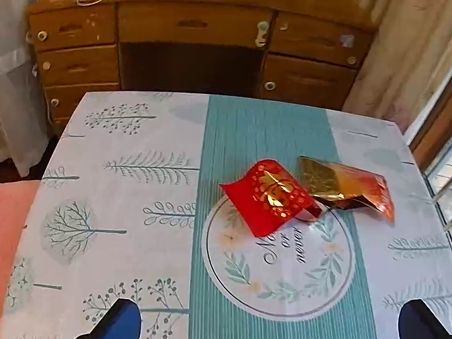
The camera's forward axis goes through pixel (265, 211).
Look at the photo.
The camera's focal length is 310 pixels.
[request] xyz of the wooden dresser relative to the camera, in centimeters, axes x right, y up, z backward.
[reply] -21.4, 56.4, -81.6
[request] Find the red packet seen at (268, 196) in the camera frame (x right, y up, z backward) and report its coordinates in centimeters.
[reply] 0.4, 2.3, -40.2
